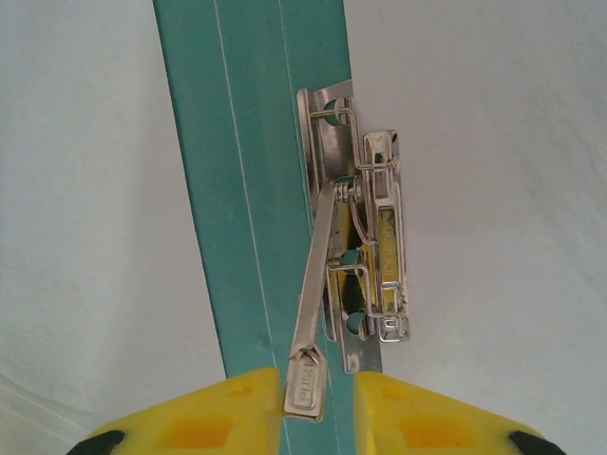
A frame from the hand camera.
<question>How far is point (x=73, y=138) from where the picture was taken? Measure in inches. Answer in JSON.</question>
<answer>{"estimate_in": 5.7}</answer>
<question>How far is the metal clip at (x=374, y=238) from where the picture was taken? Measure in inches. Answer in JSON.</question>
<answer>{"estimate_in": 5.1}</answer>
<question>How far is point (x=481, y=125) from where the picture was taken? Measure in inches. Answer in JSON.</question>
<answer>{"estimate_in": 5.0}</answer>
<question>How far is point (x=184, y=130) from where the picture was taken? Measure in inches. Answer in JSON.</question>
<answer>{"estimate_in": 5.4}</answer>
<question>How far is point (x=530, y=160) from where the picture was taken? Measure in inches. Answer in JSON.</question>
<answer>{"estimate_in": 5.0}</answer>
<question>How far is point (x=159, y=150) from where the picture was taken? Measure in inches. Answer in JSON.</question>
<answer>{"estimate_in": 5.5}</answer>
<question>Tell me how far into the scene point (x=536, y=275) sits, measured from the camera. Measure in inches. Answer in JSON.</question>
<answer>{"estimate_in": 5.2}</answer>
